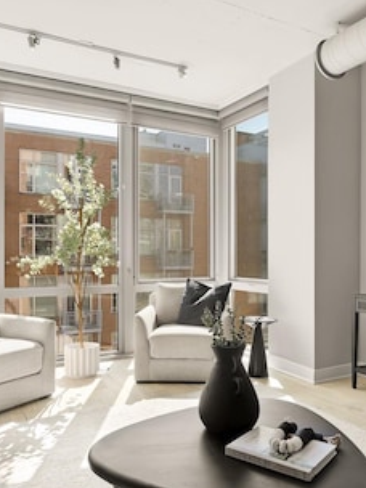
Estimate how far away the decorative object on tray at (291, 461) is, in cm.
150.0
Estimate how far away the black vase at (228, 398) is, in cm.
171.5
